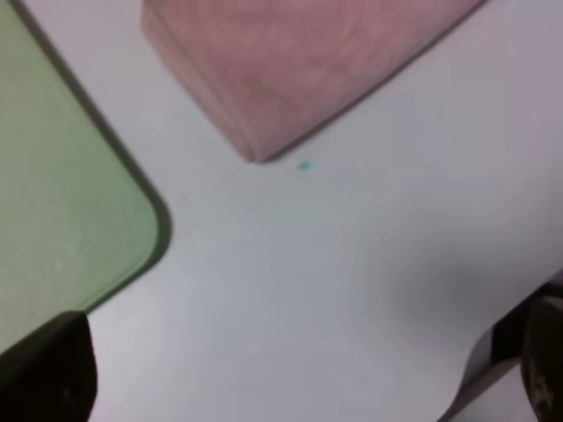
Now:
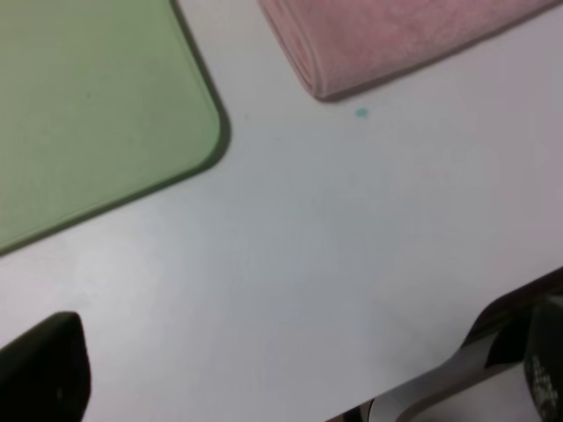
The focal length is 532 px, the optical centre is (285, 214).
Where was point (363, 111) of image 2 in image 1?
[304, 163]
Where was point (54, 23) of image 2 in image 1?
out of view
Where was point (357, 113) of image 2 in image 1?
[298, 166]
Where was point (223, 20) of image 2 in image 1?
[134, 98]
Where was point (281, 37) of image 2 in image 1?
[200, 104]
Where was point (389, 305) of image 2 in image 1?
[380, 365]
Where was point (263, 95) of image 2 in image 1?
[197, 170]
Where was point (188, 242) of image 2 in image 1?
[154, 347]
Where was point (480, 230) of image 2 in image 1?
[457, 263]
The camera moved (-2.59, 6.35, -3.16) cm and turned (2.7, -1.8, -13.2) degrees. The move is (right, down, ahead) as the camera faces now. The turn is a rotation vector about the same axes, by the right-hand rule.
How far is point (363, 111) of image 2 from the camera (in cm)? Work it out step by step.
In image 1: (304, 163)
Lens distortion: small
Without the rotation = (304, 163) rotated by (-2.7, 1.8, 13.2) degrees = (329, 196)
Parallax in y = 196 − 111 = 85 px
Pixels from centre = 196 − 214 = -18 px
Depth = (focal length × move down − pixels from centre × move ahead) / parallax = (532 × 6.35 − (-18) × (-3.16)) / 85 = (3378.2 − 56.88) / 85 = 3321.32 / 85 = 39.1 cm
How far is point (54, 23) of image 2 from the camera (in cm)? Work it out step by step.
In image 1: out of view, so can't triangulate
Depth by eye ≈ 40.6 cm
